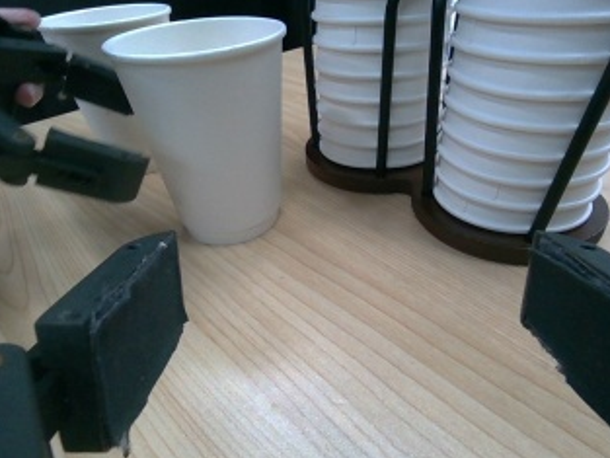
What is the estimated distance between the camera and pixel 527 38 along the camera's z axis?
6.52 inches

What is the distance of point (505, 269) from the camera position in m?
0.214

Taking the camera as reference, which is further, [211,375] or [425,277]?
[425,277]

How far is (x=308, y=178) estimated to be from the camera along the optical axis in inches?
12.09

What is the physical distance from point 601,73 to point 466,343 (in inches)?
4.81

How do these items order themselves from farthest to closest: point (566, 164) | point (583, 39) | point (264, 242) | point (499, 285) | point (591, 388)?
point (264, 242)
point (499, 285)
point (566, 164)
point (583, 39)
point (591, 388)

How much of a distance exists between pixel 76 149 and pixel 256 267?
0.341ft

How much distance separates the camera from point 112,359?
66 mm

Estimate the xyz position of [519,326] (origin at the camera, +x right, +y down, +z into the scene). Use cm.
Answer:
(9.5, 4.3, 18.4)

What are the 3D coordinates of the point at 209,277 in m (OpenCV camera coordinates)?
(-0.051, 0.026, 0.227)

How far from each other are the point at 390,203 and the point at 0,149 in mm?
202

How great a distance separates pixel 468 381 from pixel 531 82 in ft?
0.409

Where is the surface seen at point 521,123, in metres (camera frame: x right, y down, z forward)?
(0.095, -0.046, 0.183)

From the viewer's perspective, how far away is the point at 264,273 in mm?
226

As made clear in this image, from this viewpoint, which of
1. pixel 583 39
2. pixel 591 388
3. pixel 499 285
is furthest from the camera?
pixel 499 285

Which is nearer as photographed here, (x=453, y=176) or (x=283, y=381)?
(x=283, y=381)

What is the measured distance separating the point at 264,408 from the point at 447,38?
18.9cm

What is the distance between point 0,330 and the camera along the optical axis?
0.207 metres

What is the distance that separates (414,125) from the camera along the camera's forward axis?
0.263 m

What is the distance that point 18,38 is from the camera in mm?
222

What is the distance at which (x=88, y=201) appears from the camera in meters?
0.303

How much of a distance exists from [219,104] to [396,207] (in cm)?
12.8

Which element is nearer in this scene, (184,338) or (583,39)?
(583,39)
